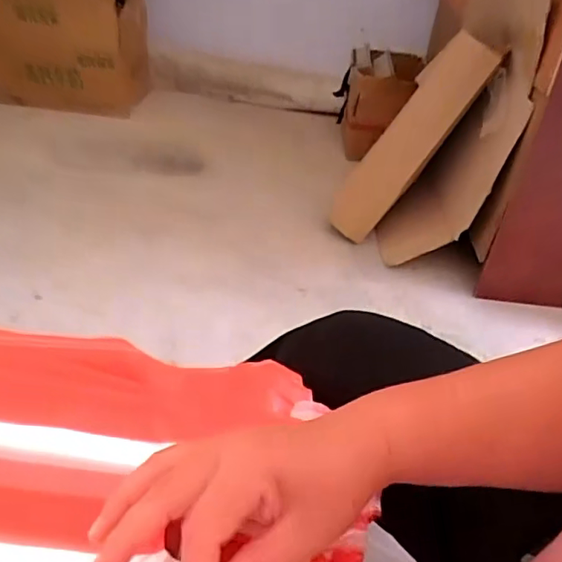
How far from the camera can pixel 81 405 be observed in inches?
15.41

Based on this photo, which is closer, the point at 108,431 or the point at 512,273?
the point at 108,431

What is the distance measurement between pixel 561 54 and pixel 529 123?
0.491 feet

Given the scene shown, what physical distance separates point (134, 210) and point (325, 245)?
0.59 metres

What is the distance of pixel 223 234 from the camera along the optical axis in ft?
5.76

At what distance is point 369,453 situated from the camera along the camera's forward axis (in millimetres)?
313

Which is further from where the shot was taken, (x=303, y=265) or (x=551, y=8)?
(x=303, y=265)

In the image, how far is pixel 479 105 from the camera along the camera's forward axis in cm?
134.4

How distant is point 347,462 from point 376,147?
1546mm

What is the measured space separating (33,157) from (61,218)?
0.922 ft

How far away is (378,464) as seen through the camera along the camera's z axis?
0.31 metres

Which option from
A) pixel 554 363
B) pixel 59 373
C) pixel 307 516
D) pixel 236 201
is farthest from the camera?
pixel 236 201

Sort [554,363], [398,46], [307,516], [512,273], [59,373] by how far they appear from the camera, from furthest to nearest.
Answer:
1. [398,46]
2. [512,273]
3. [59,373]
4. [554,363]
5. [307,516]

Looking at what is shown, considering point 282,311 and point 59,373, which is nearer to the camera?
point 59,373

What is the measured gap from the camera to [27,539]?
12.68 inches

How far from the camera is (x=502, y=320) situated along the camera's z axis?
143.3 centimetres

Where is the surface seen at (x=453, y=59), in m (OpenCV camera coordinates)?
(0.471, -0.605, 1.511)

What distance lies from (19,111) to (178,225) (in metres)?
0.75

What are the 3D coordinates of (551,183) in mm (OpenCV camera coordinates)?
(642, -231, 1296)

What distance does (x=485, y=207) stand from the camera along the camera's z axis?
1304 millimetres

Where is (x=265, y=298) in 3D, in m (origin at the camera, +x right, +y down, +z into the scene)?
(-0.042, 0.046, 1.470)

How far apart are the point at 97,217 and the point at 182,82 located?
0.99 metres

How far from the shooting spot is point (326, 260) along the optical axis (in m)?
1.51
